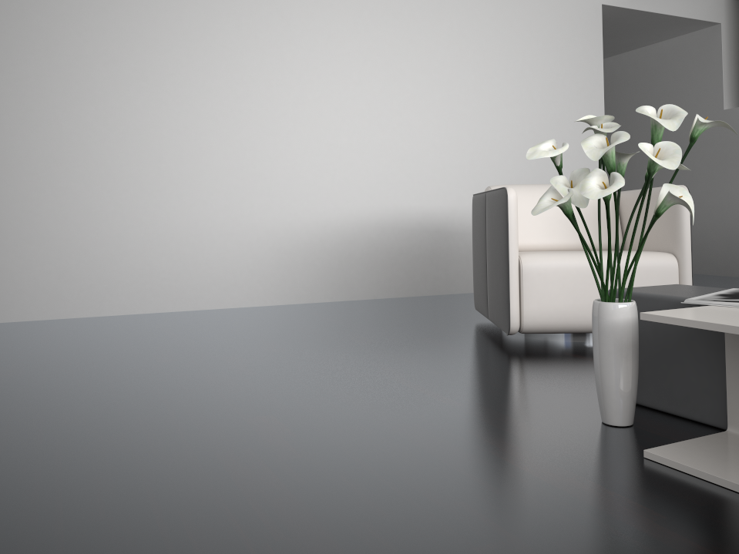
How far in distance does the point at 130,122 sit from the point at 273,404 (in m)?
2.51

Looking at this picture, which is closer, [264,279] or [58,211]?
[58,211]

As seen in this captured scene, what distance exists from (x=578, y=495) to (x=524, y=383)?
0.89 m

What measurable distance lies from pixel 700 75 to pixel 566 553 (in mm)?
6154

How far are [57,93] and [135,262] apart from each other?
104 cm

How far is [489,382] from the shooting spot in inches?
88.3

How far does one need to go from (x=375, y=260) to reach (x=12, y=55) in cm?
249

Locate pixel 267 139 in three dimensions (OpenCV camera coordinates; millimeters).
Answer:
(-648, -868, 4211)

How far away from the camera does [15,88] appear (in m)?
3.60

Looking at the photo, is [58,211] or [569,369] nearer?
[569,369]

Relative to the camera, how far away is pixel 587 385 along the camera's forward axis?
2189mm

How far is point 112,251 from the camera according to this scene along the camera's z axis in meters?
3.88

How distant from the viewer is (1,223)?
3.63m

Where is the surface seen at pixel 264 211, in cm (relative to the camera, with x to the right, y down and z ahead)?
(-66, -41, 424)

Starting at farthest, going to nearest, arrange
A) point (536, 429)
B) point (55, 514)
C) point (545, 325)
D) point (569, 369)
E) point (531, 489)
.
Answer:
point (545, 325)
point (569, 369)
point (536, 429)
point (531, 489)
point (55, 514)

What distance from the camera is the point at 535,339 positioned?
302 centimetres

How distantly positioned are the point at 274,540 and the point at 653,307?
1216 millimetres

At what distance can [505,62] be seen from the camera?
4933 millimetres

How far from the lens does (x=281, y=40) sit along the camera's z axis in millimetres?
4201

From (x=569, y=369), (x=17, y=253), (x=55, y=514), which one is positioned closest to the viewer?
(x=55, y=514)

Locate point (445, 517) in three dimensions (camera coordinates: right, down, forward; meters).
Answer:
(0.13, 0.42, 1.26)

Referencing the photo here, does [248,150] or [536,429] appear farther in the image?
[248,150]

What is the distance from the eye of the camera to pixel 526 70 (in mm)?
5023
